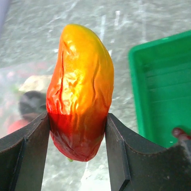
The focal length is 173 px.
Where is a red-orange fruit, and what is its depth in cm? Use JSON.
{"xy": [80, 87], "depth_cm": 11.7}
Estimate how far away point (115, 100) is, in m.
0.398
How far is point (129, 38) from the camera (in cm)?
41.8
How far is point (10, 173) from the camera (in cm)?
6.4
